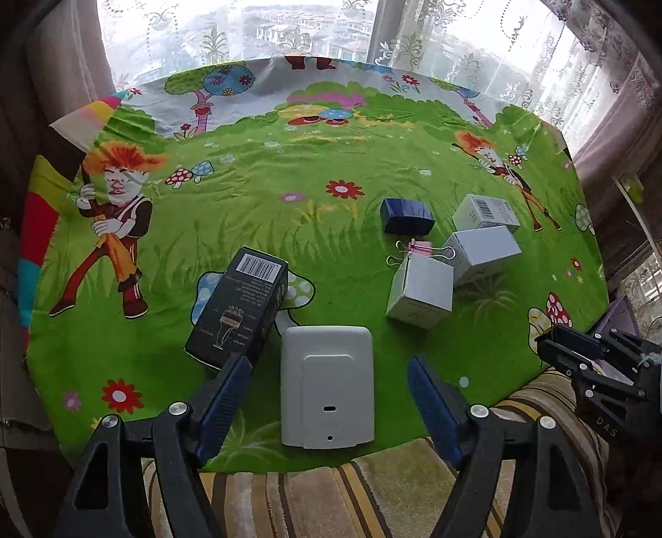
The dark blue box at pixel column 407, row 216 and the black box at pixel column 238, row 305: which one is nearer to the camera?
the black box
The small white cube box at pixel column 421, row 293 — depth? Round it. Spell it out.
seventeen centimetres
What's the range from the camera to the white barcode box at pixel column 486, row 212? Round it. Spell it out.
twenty-three centimetres
Can you tell if point column 434, row 279 is closer to the camera than point column 323, row 73?
yes
How much distance separates the camera from the long white box at pixel column 482, row 252? Round it. Spell it out.
twenty centimetres
How far into the scene is point column 334, row 206, counting from the camera? Round it. Spell it out.
twenty-six centimetres
Point column 142, row 382 — depth? Round it. Spell it out.
fifteen centimetres
Judge whether point column 379, row 467 lies more than 7 centimetres away from the camera.
yes
